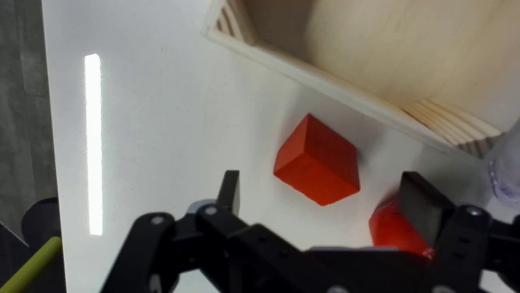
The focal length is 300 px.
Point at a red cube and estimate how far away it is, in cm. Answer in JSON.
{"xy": [317, 160], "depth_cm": 15.5}
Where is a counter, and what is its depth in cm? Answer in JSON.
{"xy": [162, 134], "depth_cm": 19.3}
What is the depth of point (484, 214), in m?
0.113
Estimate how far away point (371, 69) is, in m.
0.170
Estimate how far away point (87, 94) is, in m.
0.184
